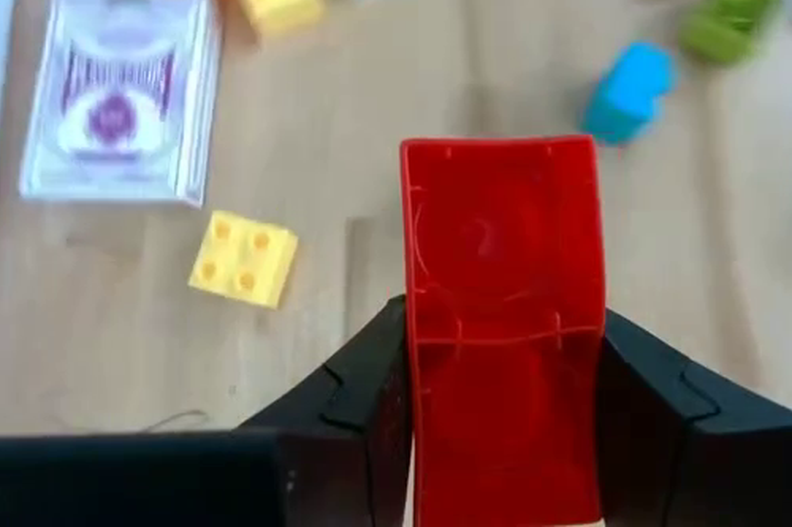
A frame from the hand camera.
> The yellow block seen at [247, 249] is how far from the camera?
20.4 cm, roughly.
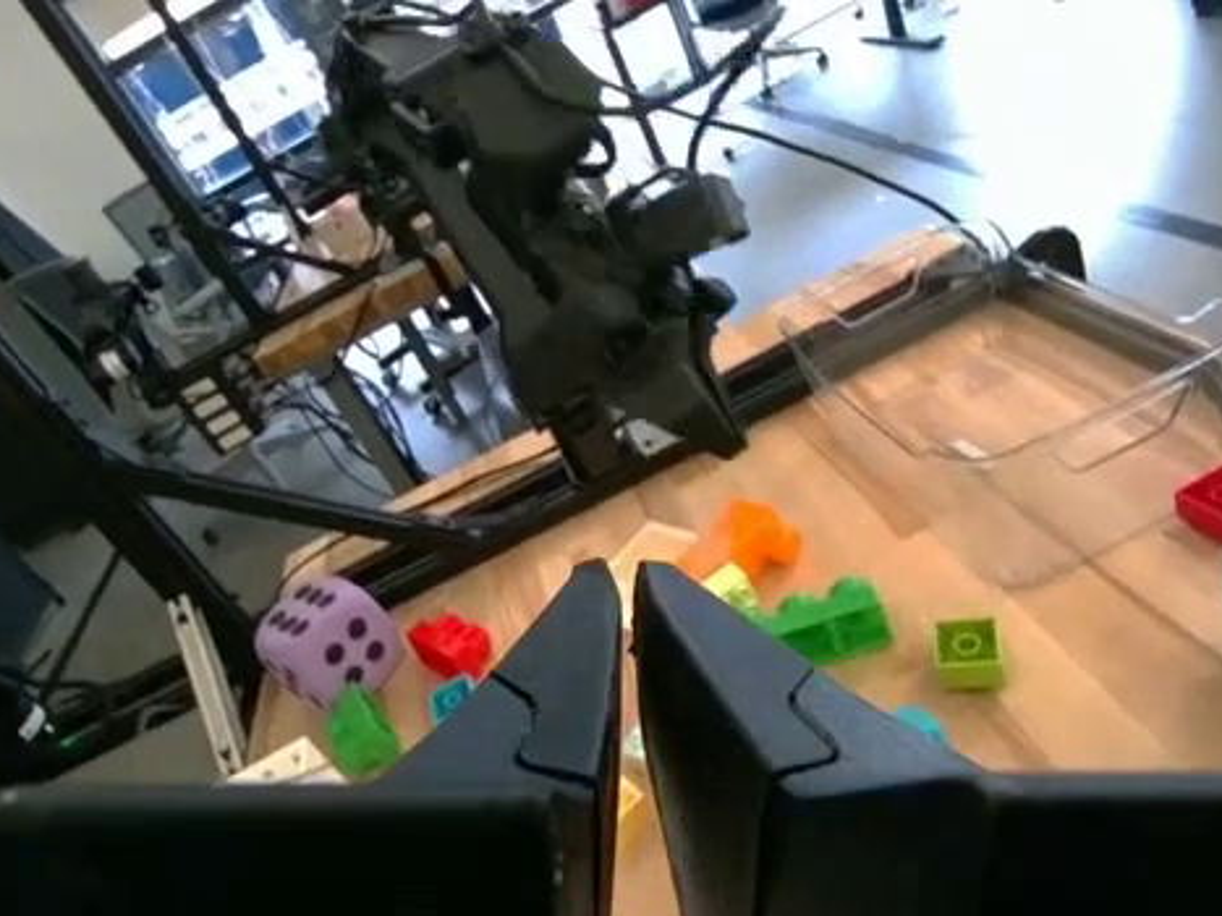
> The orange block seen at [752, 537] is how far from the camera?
57.8 cm, roughly.
